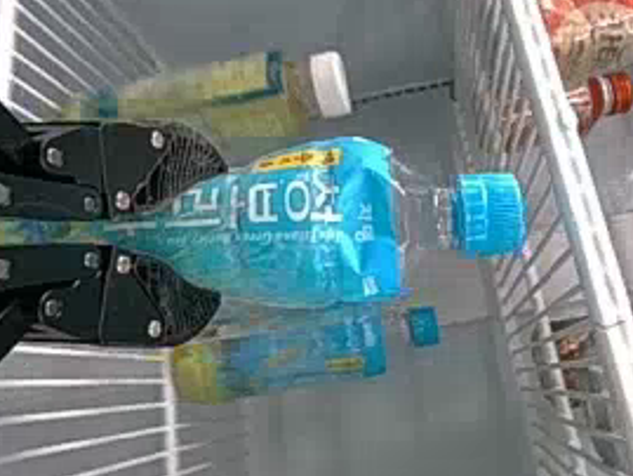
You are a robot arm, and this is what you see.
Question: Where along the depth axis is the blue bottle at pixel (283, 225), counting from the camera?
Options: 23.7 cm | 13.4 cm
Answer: 13.4 cm

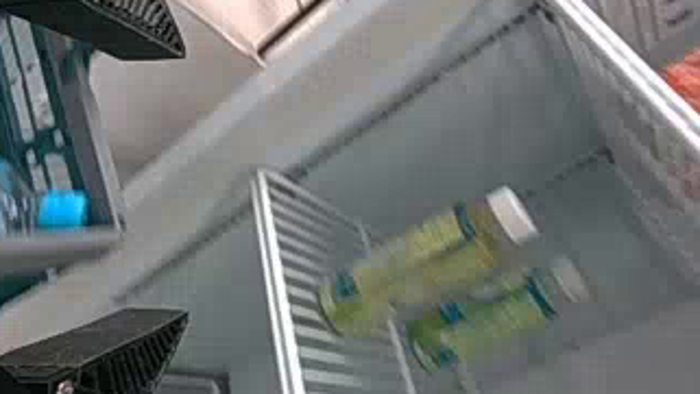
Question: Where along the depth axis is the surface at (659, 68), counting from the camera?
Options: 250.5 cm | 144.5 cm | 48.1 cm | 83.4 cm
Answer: 48.1 cm

